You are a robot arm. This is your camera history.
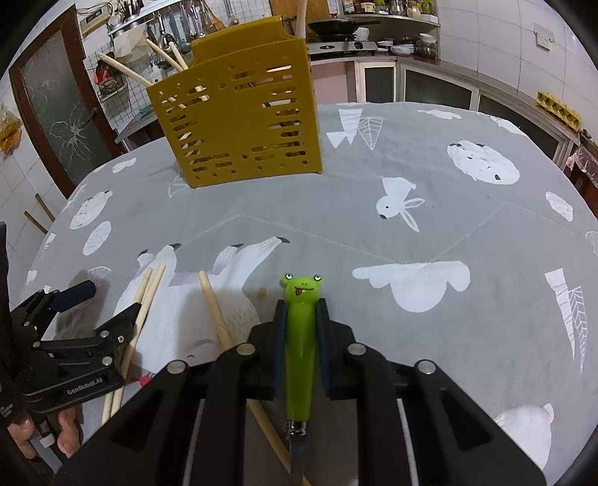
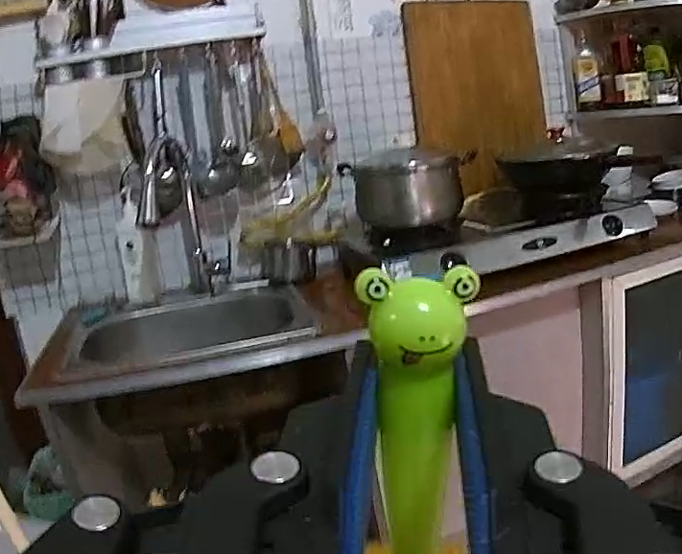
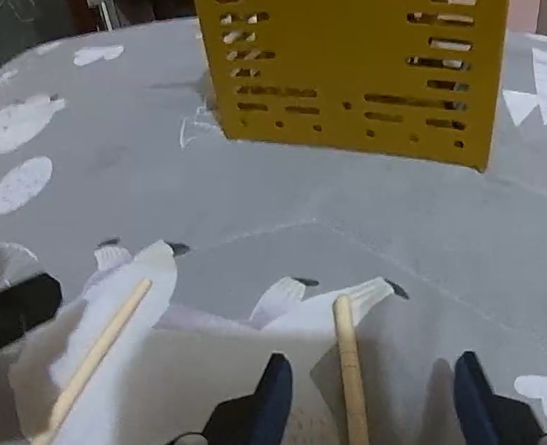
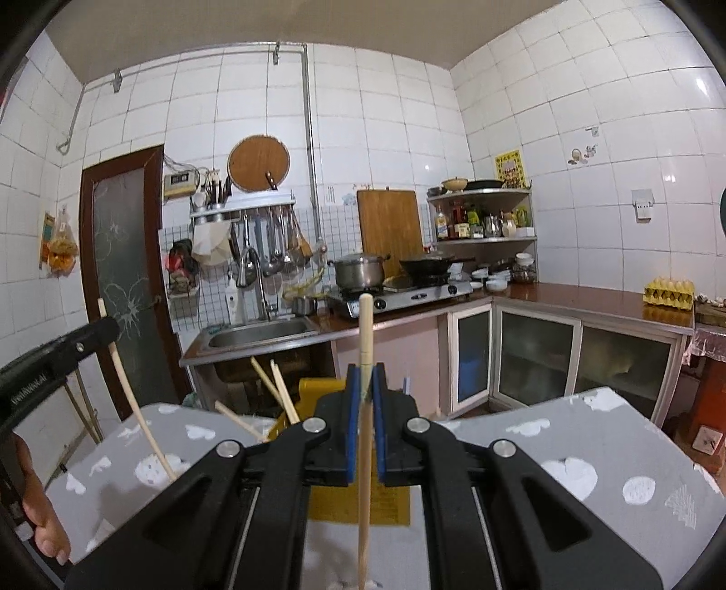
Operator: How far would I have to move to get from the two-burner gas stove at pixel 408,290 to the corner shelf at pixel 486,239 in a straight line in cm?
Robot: around 71.8 cm
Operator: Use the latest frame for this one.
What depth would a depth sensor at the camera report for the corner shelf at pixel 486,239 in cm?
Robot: around 164.0 cm
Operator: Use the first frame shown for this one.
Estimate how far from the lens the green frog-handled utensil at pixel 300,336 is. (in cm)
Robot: around 10.7 cm
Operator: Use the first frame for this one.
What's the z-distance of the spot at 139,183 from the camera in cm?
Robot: around 28.0 cm
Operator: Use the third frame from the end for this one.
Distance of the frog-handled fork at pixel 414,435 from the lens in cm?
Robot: around 11.4 cm
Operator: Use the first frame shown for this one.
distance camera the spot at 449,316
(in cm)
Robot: around 11.2 cm
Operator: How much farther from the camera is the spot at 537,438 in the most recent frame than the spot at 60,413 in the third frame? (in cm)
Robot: 18.5 cm
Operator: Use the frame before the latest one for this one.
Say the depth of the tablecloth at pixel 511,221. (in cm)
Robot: around 17.1 cm
